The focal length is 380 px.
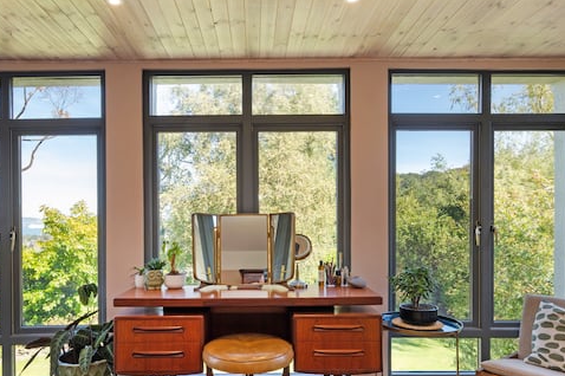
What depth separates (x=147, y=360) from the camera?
87.8 inches

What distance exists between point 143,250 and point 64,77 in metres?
1.60

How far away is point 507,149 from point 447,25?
1.26m

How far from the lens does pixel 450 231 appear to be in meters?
3.32

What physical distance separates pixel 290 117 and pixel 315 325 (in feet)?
5.63

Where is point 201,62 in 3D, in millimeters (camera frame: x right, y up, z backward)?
(-683, 1012, -3159)

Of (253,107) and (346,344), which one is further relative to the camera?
(253,107)

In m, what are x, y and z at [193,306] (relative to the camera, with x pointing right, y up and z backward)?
(-0.61, -0.81, -2.42)

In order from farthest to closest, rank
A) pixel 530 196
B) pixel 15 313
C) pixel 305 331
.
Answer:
pixel 530 196 > pixel 15 313 > pixel 305 331

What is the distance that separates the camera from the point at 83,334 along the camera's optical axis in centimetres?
247

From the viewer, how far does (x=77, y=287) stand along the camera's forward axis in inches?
117

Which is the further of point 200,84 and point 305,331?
point 200,84

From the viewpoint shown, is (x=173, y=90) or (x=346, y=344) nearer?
(x=346, y=344)

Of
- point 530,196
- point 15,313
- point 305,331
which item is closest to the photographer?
point 305,331

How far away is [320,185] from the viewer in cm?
324

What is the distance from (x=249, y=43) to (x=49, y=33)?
1.42m

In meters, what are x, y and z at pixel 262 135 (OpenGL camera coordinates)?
(-0.18, 0.43, -3.23)

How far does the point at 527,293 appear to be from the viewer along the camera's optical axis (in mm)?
3162

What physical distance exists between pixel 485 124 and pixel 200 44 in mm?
2427

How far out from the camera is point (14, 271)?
2891mm

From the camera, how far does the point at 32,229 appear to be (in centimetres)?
296

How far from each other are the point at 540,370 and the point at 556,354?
171 mm

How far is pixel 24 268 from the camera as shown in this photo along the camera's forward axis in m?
2.92
